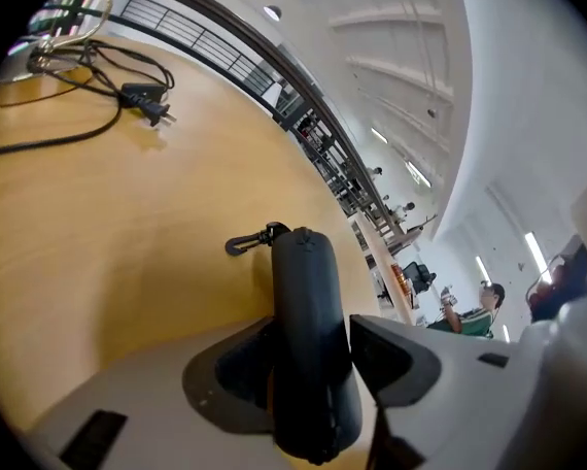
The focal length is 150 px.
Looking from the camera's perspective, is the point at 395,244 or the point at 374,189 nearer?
the point at 374,189

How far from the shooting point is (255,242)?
0.16 metres

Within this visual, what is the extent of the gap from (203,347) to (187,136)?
217 millimetres

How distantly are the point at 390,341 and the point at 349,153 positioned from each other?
125.5 cm

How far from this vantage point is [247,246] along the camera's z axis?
0.15 m

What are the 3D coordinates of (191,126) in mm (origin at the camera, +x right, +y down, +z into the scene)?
(-139, -146, 168)

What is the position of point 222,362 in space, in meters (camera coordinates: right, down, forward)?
(-0.032, 0.056, 0.054)

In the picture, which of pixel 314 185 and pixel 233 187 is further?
pixel 314 185

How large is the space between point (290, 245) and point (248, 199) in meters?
0.11

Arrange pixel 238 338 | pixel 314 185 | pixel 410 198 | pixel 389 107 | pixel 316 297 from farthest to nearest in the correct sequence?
1. pixel 410 198
2. pixel 389 107
3. pixel 314 185
4. pixel 316 297
5. pixel 238 338

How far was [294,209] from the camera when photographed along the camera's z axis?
11.06 inches

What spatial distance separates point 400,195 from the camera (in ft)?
15.35

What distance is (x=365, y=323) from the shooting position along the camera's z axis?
8.6 cm

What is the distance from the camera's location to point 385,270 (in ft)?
3.15

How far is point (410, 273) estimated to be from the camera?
2235mm

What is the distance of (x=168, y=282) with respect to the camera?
0.268 feet

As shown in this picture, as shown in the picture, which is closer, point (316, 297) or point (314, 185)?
point (316, 297)

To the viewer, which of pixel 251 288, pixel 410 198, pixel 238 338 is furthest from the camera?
pixel 410 198

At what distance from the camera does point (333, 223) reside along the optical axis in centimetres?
43.7

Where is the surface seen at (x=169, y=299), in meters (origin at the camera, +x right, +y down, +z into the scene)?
(-0.076, 0.038, 0.077)

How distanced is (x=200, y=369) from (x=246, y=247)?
0.360 ft

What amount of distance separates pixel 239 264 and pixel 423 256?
6.21 meters

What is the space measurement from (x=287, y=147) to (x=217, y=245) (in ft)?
1.60
